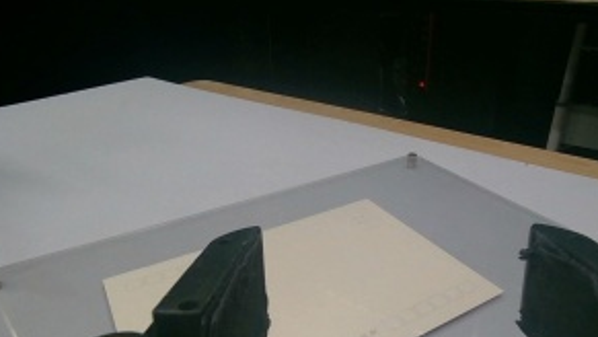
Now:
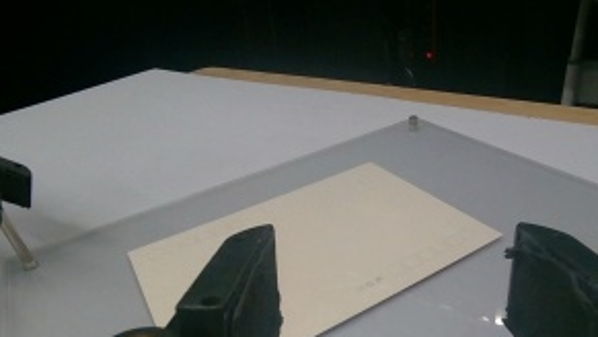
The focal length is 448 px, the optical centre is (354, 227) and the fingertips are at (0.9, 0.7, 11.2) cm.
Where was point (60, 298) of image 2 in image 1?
[22, 328]
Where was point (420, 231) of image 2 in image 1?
[418, 280]
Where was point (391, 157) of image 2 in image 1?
[388, 195]
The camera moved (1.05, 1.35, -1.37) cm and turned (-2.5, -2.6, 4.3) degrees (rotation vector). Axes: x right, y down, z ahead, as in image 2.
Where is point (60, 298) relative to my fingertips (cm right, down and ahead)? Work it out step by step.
In image 1: (22, 328)
Lens distortion: small
Corrected for the turn = (22, 328) rotated by (2.5, 2.6, -4.3) degrees = (63, 328)
Shift in y = 328 - 298 = 30 px
Pixels from centre = 328 - 227 = 101 px
Depth = (focal length * move down - pixels from centre * move ahead) / shift = (448 * 1.35 - 101 * (-1.37)) / 30 = (604.8 - (-138.37)) / 30 = 743.17 / 30 = 24.8 cm
Right of the camera = (x - centre x) * depth / focal length = (60 - 354) * 24.8 / 448 = -16.3 cm
Down from the camera = (y - centre y) * depth / focal length = (298 - 227) * 24.8 / 448 = 3.9 cm
From the fingertips = (right, down, depth) - fingertips = (-16.3, 3.9, 24.8) - (0.9, 0.7, 11.2) = (-17.2, 3.2, 13.6) cm
Between the fingers? no
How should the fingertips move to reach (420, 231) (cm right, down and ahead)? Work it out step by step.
In image 1: (418, 280)
Lens distortion: small
Corrected for the turn = (418, 280) rotated by (2.5, 2.6, -4.3) degrees = (442, 255)
Shift in y = 255 - 231 = 24 px
Pixels from centre = 255 - 227 = 28 px
Depth = (focal length * move down - pixels from centre * move ahead) / shift = (448 * 1.35 - 28 * (-1.37)) / 24 = (604.8 - (-38.36)) / 24 = 643.16 / 24 = 26.8 cm
Right of the camera = (x - centre x) * depth / focal length = (420 - 354) * 26.8 / 448 = 3.9 cm
Down from the camera = (y - centre y) * depth / focal length = (231 - 227) * 26.8 / 448 = 0.2 cm
From the fingertips = (right, down, depth) - fingertips = (3.9, 0.2, 26.8) - (0.9, 0.7, 11.2) = (3.0, -0.5, 15.6) cm
Between the fingers? no
